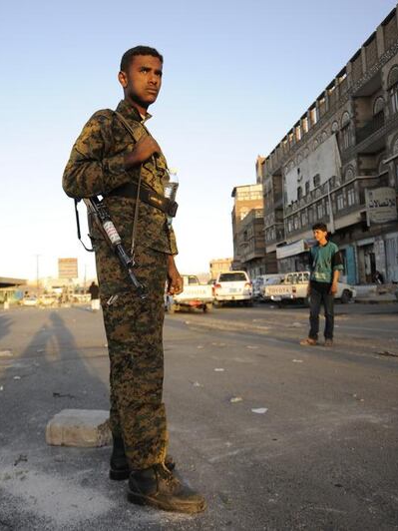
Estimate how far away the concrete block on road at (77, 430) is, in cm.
284.2
